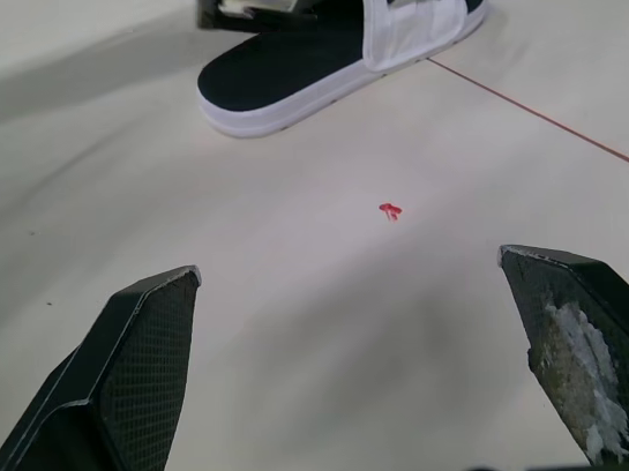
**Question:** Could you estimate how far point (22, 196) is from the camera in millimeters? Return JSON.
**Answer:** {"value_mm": 269}

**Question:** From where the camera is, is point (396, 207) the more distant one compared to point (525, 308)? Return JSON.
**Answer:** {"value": true}

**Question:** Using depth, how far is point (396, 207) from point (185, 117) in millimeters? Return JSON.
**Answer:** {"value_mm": 152}

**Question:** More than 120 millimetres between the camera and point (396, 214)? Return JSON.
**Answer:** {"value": true}

